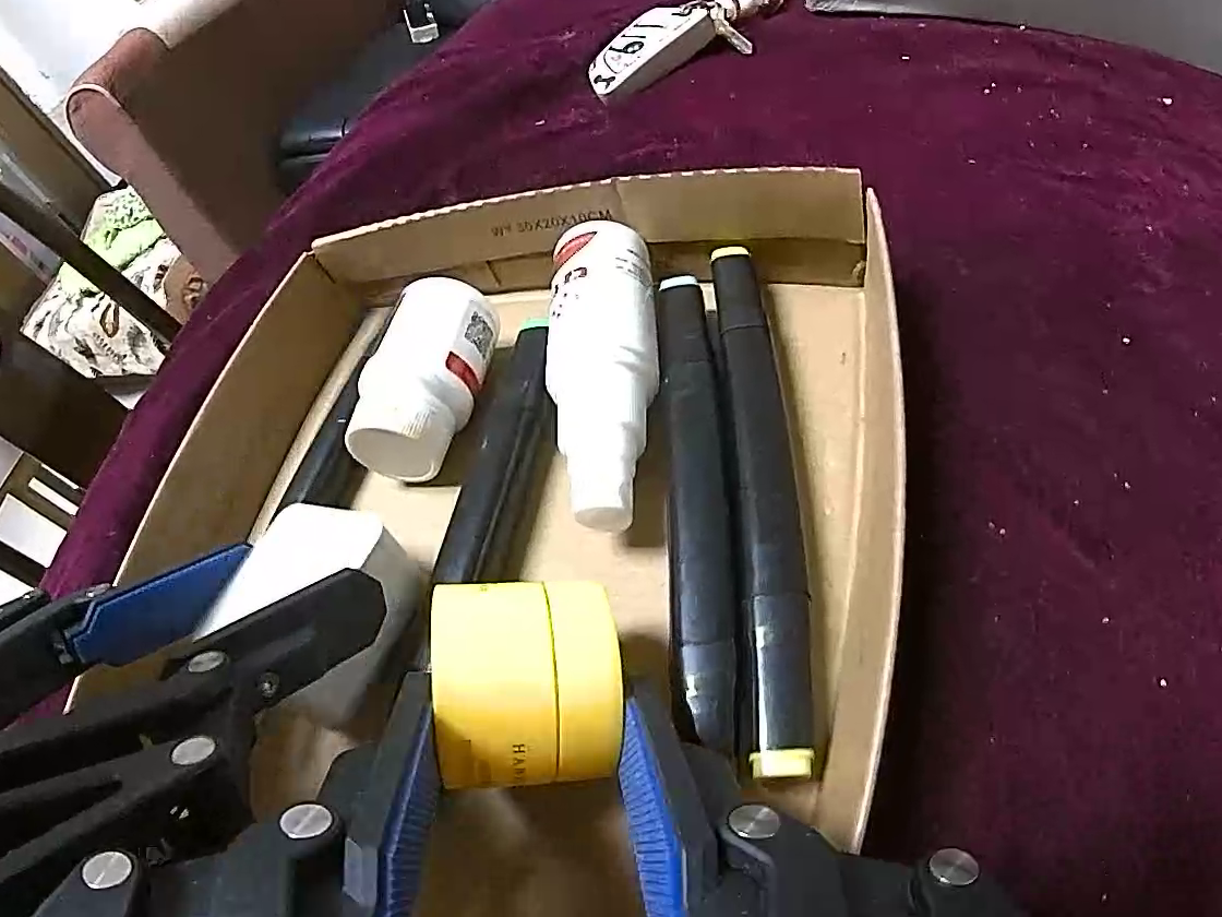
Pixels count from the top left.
What distance is the white bottle at 422,383 from the camera at?
Answer:
18.0 cm
What size is the white bottle at 422,383 along its longest edge?
Answer:
6.1 cm
need width of the white bottle at 422,383
Answer:
3.2 cm
